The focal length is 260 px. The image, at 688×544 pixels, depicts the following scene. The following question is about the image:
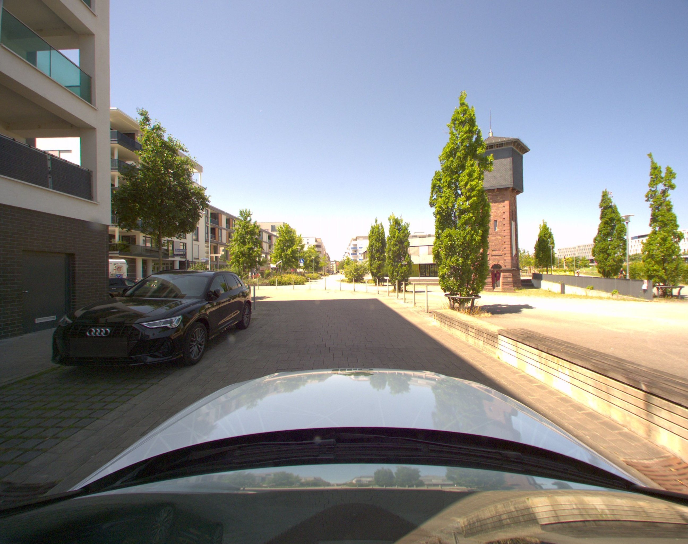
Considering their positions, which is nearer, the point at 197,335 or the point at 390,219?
the point at 197,335

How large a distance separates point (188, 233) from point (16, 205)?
8562 millimetres

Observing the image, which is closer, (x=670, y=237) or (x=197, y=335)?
(x=197, y=335)

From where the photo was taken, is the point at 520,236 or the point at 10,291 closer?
the point at 10,291

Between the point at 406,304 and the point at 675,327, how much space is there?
25.5 feet

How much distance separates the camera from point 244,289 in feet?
23.0

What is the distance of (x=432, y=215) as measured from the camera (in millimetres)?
9484

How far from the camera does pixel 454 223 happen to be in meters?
9.48

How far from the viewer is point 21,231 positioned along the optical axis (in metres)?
6.04

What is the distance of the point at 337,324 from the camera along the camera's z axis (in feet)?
23.6

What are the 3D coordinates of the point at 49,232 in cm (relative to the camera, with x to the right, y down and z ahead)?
(-773, -96, 665)

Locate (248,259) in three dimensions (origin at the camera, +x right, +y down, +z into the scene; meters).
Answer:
(-11.50, -1.20, 29.57)

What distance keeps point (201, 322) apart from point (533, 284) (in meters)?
45.7

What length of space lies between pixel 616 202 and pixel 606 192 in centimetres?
96

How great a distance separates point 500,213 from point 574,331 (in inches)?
1133

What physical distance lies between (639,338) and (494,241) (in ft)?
91.3

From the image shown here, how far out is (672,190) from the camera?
12.6 meters

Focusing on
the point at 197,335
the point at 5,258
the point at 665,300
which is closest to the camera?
the point at 197,335

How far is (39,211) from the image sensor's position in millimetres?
6373

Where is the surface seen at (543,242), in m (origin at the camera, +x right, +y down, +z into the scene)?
(27.39, -3.92, 36.25)

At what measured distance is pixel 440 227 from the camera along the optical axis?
924cm

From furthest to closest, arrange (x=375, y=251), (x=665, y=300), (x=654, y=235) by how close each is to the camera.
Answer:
(x=375, y=251), (x=654, y=235), (x=665, y=300)

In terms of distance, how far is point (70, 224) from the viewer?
23.5 feet
